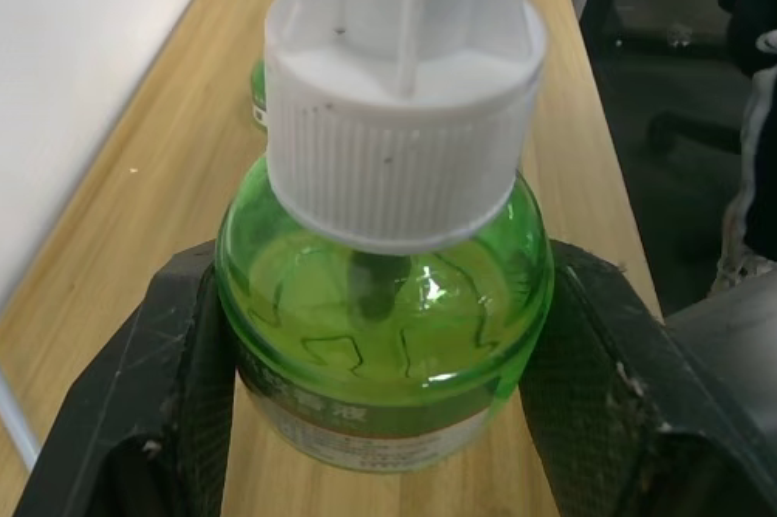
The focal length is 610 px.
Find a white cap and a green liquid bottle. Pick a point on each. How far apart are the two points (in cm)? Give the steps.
White cap: pixel (460, 41), depth ≈ 5.5 cm
Green liquid bottle: pixel (379, 359), depth ≈ 6.5 cm
Difference in the image plane ≈ 3.2 cm
Depth difference = 6.5 - 5.5 = 1.0 cm
Straight-line distance = sqrt(difference in the image plane^2 + depth difference^2) = sqrt(3.2^2 + 1.0^2) = 3.4 cm
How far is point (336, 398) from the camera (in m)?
0.068
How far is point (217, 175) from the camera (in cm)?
35.6
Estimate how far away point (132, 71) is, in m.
0.388
